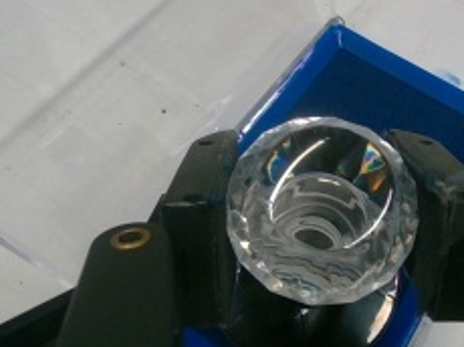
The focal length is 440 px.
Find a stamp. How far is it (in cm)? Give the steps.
Location: (321, 214)
Edges: (322, 118), (322, 305)
Size in the image = 305 − 118 = 187 px
Actual size ≈ 4.3 cm
Depth = focal length × actual size ÷ size in the image = 440 × 4.3 ÷ 187 = 10.1 cm
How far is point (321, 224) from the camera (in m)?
0.098
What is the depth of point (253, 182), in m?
0.098
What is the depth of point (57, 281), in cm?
14.3
